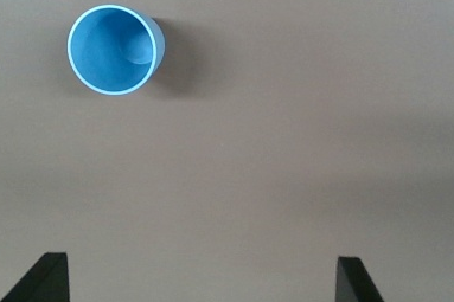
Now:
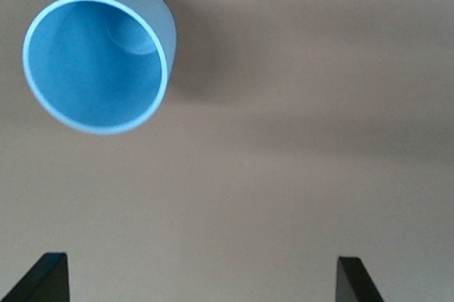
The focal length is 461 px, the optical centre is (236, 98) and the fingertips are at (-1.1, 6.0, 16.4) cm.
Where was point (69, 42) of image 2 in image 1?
[94, 47]
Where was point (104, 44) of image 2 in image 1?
[117, 55]
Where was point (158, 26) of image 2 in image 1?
[155, 33]
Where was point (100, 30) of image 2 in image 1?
[114, 45]
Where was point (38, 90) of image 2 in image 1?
[74, 64]
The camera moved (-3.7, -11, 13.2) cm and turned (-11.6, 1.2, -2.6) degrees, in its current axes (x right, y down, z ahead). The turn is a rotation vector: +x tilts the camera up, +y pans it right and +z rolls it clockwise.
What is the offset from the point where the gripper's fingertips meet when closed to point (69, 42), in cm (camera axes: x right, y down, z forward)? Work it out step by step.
In image 1: (94, 47)
Lens distortion: small
With the camera's turn undone = (94, 47) rotated by (11.6, -1.2, 2.6) degrees = (81, -59)
Shift in y = -59 - 42 = -101 px
Pixels from centre = -59 - 98 = -157 px
Depth = (focal length * move down - pixels from centre * move ahead) / shift = (461 * (-11) - (-157) * 13.2) / (-101) = (-5071 - (-2072.4)) / (-101) = -2998.6 / (-101) = 29.7 cm
Right of the camera = (x - centre x) * depth / focal length = (69 - 236) * 29.7 / 461 = -10.8 cm
Down from the camera = (y - centre y) * depth / focal length = (42 - 98) * 29.7 / 461 = -3.6 cm
From the fingertips = (right, down, depth) - fingertips = (-10.8, -3.6, 29.7) - (-1.1, 6.0, 16.4) = (-9.7, -9.6, 13.3) cm
Between the fingers? no
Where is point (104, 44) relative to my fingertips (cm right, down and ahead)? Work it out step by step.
In image 1: (117, 55)
Lens distortion: small
With the camera's turn undone = (117, 55) rotated by (11.6, -1.2, 2.6) degrees = (106, -49)
Shift in y = -49 - 44 = -93 px
Pixels from centre = -49 - 98 = -147 px
Depth = (focal length * move down - pixels from centre * move ahead) / shift = (461 * (-11) - (-147) * 13.2) / (-93) = (-5071 - (-1940.4)) / (-93) = -3130.6 / (-93) = 33.7 cm
Right of the camera = (x - centre x) * depth / focal length = (104 - 236) * 33.7 / 461 = -9.6 cm
Down from the camera = (y - centre y) * depth / focal length = (44 - 98) * 33.7 / 461 = -3.9 cm
From the fingertips = (right, down, depth) - fingertips = (-9.6, -3.9, 33.7) - (-1.1, 6.0, 16.4) = (-8.5, -9.9, 17.3) cm
Between the fingers? no
